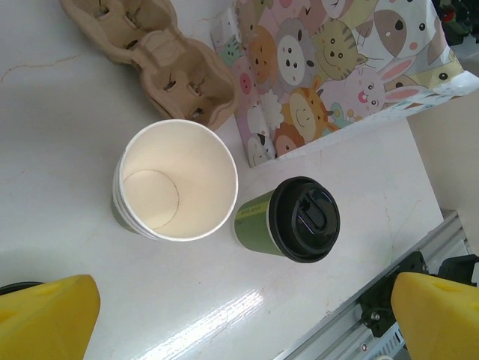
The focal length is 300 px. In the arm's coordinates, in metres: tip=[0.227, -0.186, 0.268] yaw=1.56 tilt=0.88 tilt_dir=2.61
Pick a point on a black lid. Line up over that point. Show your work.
Black lid: at (303, 208)
Going straight down, the gripper lands at: (117, 273)
Error right in the image ≈ 0.147 m
Error up in the image ≈ 0.062 m
Image right, in the arm's axes = (cos(yaw), sin(yaw)) = (cos(1.56), sin(1.56)) = (0.011, 1.000)
Image up, in the arm's axes = (-sin(yaw), cos(yaw)) = (-1.000, 0.011)
Move = error right × image right + error up × image up = 0.147 × (0.011, 1.000) + 0.062 × (-1.000, 0.011) = (-0.060, 0.148) m
Goal = tip + move = (0.227, -0.186) + (-0.060, 0.148) = (0.167, -0.038) m
Distance to move = √((-0.060)² + 0.148²) = 0.160 m
Lined up to begin with (within 0.02 m)? 0.160 ≥ 0.02, so no
